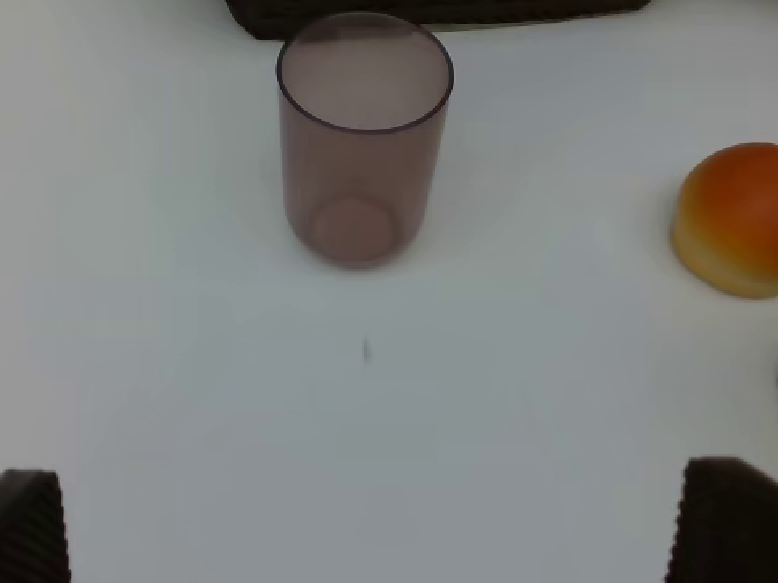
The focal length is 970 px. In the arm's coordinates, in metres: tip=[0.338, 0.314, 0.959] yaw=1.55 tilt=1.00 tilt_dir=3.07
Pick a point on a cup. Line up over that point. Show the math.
Cup: at (363, 137)
Where the gripper would land: below the image
Gap right in the image: about 0.017 m
Gap up in the image: about 0.188 m
Image right, in the arm's axes = (cos(yaw), sin(yaw)) = (cos(1.55), sin(1.55)) = (0.021, 1.000)
Image up, in the arm's axes = (-sin(yaw), cos(yaw)) = (-1.000, 0.021)
Move = gap right * image right + gap up * image up = 0.017 * (0.021, 1.000) + 0.188 * (-1.000, 0.021) = (-0.188, 0.021) m
New position = tip + move = (0.338, 0.314) + (-0.188, 0.021) = (0.150, 0.335) m
Length of the move = sqrt((-0.188)^2 + 0.021^2) = 0.189 m
Lined up already (within 0.02 m)? 0.189 >= 0.02, so no
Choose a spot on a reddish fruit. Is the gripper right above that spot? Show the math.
Reddish fruit: at (753, 221)
Where the gripper would land: below the image
Gap right in the image: about 0.182 m
Gap up in the image: about 0.193 m
Image right, in the arm's axes = (cos(yaw), sin(yaw)) = (cos(1.55), sin(1.55)) = (0.021, 1.000)
Image up, in the arm's axes = (-sin(yaw), cos(yaw)) = (-1.000, 0.021)
Move = gap right * image right + gap up * image up = 0.182 * (0.021, 1.000) + 0.193 * (-1.000, 0.021) = (-0.189, 0.186) m
New position = tip + move = (0.338, 0.314) + (-0.189, 0.186) = (0.149, 0.500) m
Length of the move = sqrt((-0.189)^2 + 0.186^2) = 0.265 m
Lined up (within 0.02 m)? 0.265 >= 0.02, so no
